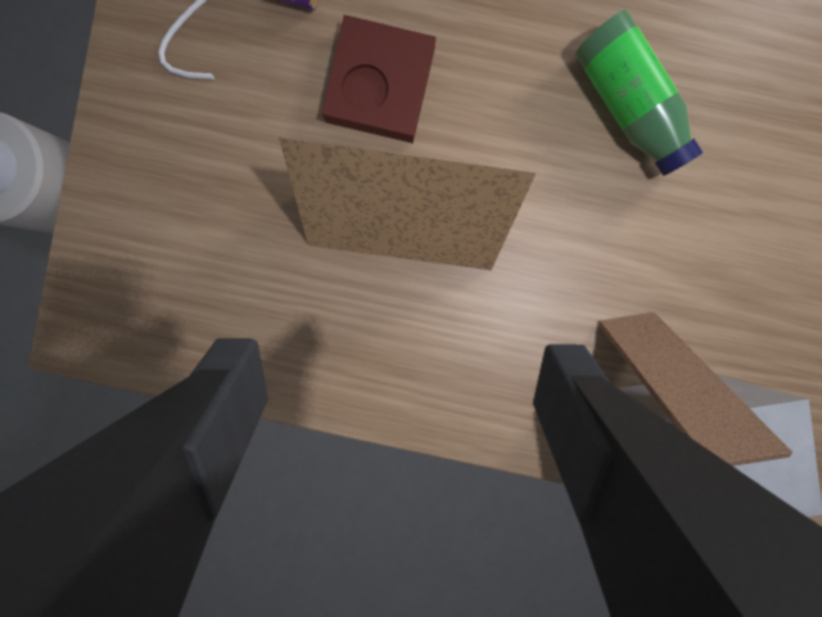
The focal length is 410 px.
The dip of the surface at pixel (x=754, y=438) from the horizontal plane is 57°.
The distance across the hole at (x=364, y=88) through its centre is 38 mm.
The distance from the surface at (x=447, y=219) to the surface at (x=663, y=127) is 180 mm.
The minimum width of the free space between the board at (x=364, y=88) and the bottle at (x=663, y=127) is 112 mm.
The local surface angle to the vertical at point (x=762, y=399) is 1°.
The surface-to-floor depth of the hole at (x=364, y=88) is 5 mm.
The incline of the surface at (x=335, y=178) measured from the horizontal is 62°.
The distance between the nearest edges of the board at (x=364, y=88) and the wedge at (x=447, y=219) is 43 mm.
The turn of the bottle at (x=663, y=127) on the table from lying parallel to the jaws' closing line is 55°.
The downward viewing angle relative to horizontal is 88°.
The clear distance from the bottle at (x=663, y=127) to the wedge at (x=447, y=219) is 112 mm.
